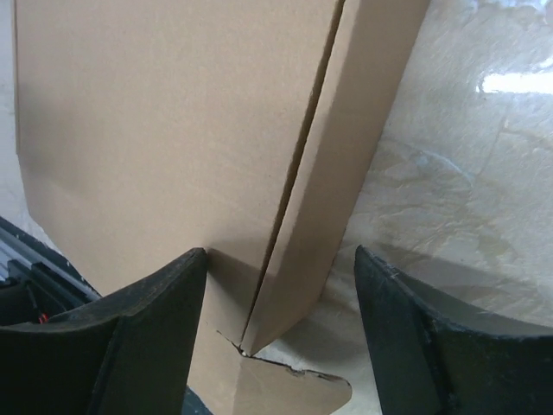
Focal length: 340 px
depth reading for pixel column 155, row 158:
6.3 inches
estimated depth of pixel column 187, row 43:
5.4 inches
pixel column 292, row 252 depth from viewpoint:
5.2 inches
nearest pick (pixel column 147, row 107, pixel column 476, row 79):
pixel column 476, row 79
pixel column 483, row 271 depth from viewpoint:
5.6 inches
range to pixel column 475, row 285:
5.7 inches
